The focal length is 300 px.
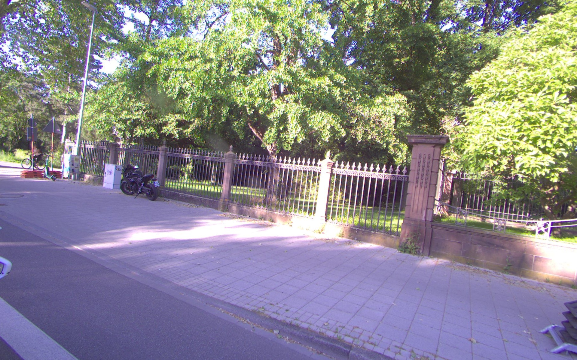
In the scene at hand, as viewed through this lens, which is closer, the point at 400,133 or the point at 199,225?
the point at 199,225

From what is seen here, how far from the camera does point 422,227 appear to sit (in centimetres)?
690

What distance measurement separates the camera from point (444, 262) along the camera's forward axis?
6497 mm

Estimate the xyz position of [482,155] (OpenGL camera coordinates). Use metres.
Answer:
(3.47, 0.56, -5.34)

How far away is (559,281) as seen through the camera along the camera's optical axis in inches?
227

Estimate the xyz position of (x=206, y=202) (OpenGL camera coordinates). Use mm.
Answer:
(-3023, -495, -10730)

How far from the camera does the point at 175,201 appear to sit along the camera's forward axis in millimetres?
11300

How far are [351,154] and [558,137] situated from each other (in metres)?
18.4

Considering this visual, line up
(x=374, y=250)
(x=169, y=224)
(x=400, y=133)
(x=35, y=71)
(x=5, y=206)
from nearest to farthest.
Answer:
(x=374, y=250)
(x=169, y=224)
(x=5, y=206)
(x=400, y=133)
(x=35, y=71)

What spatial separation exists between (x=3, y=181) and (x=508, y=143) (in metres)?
17.8

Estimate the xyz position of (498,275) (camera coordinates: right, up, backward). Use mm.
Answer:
(4190, -1693, -5965)

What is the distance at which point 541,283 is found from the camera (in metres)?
5.72

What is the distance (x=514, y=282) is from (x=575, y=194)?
4.46 m

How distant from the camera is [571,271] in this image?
568cm

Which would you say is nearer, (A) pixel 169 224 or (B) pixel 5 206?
(A) pixel 169 224

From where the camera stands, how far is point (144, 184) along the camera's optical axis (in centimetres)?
1094

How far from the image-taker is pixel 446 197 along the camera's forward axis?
44.9ft

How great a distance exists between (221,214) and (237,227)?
1.99 meters

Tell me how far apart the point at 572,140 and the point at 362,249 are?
4136 millimetres

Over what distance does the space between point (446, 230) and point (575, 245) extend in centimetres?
218

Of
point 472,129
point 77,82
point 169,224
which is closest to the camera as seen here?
point 472,129

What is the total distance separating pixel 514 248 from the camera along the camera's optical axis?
6.14 meters

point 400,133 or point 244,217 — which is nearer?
point 244,217
